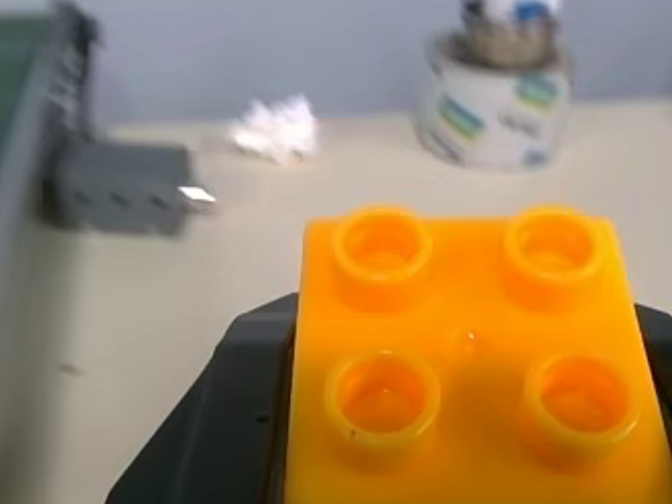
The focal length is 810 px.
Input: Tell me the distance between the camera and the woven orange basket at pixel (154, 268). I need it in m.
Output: This image doesn't seem to have a woven orange basket in it.
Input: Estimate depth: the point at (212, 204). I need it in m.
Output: 0.435 metres
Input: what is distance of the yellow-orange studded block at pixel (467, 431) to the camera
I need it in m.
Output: 0.066 metres
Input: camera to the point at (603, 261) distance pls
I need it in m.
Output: 0.073 metres
